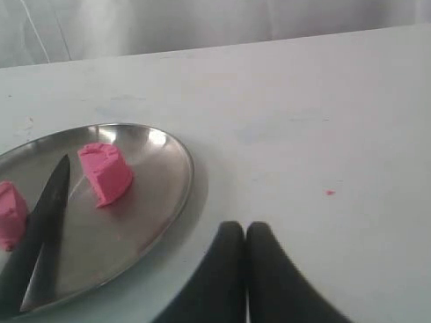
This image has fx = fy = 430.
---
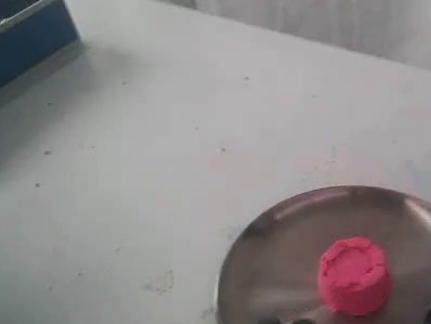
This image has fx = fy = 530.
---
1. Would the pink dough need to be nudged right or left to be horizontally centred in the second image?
Left
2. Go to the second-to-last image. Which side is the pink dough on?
Left
